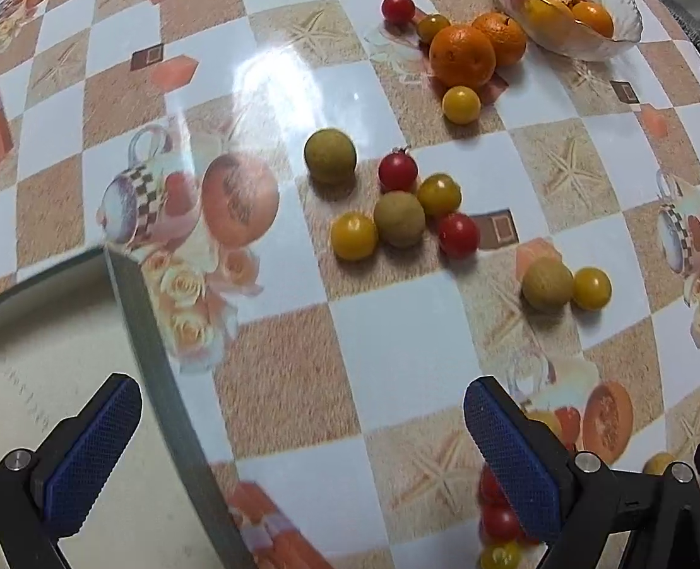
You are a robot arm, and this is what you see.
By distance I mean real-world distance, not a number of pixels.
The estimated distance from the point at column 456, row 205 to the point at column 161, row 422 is 16.7 cm.
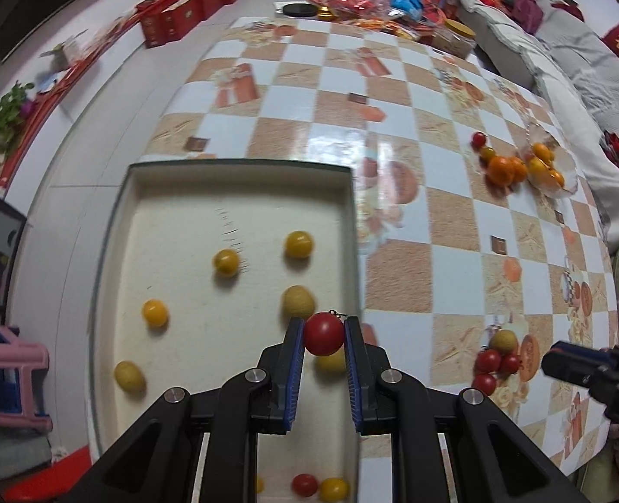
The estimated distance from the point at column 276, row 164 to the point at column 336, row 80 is 19.7 cm.
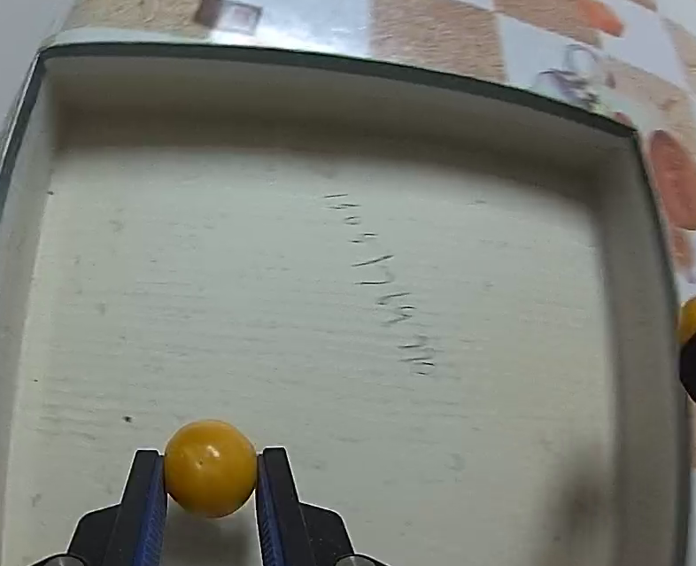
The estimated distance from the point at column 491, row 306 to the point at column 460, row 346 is 1.8 cm.
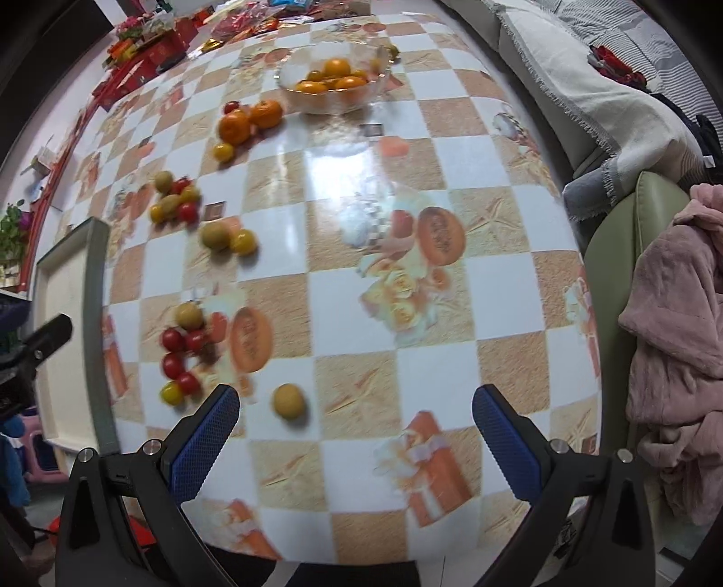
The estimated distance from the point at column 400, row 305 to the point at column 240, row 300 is 13.1 cm.
